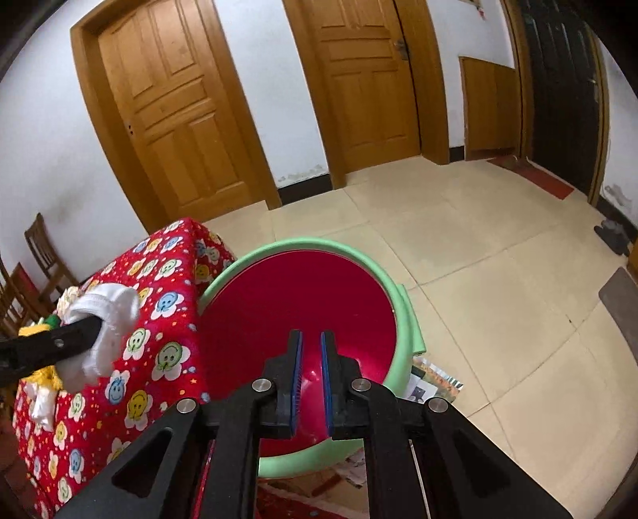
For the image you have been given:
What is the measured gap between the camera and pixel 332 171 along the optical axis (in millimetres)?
1507

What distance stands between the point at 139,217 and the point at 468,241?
1.96 m

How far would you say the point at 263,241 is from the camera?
132.6cm

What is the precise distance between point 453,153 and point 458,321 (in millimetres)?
1505

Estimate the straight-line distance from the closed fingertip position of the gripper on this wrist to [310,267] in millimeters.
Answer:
169

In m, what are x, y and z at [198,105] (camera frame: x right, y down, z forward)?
(-0.742, -1.079, 1.191)

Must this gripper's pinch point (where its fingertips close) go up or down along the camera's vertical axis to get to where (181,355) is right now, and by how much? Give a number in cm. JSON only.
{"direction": "down", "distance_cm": 2.9}

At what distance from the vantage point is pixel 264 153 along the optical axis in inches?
52.55

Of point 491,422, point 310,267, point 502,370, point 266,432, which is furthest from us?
point 502,370

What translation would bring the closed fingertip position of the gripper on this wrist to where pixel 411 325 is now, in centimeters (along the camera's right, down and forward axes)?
(7.7, 0.5, 5.5)

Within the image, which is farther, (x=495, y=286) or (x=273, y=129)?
(x=273, y=129)

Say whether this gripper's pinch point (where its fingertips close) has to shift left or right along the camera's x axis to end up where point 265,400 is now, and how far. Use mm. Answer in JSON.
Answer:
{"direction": "left", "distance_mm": 17}

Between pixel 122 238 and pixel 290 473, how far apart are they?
6.448 ft

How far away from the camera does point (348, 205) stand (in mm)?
1393

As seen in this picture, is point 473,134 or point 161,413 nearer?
point 161,413

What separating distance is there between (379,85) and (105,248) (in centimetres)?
240.5

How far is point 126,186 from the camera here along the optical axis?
1.20m

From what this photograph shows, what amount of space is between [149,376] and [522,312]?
1.00m

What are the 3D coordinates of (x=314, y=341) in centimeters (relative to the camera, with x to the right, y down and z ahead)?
(0.2, 10.4, 36.8)

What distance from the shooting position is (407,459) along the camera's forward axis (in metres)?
0.04

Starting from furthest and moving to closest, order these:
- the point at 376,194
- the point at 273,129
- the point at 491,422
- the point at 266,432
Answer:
the point at 376,194
the point at 273,129
the point at 491,422
the point at 266,432

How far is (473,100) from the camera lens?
1225 mm

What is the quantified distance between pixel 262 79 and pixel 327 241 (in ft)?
4.33

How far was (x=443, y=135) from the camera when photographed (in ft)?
4.72

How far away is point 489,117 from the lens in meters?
1.31

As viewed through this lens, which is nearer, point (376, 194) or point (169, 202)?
point (376, 194)

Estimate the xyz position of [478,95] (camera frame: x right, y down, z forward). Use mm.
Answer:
(1260, -1360, 1188)
